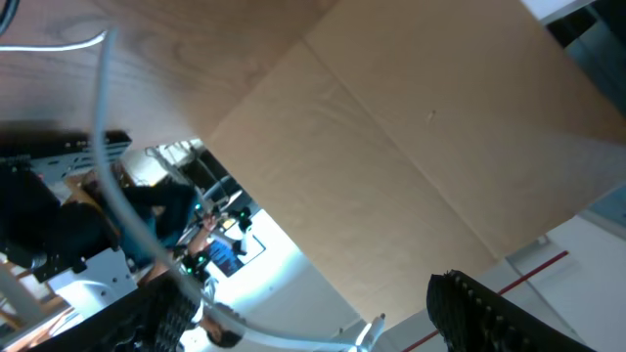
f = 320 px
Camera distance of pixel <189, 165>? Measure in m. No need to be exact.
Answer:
3.05 m.
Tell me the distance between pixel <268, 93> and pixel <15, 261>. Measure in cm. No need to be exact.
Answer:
64 cm.
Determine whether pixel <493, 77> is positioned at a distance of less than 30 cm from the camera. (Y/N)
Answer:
N.
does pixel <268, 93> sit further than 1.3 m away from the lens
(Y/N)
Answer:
N.
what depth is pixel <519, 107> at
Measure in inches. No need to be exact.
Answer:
29 in.
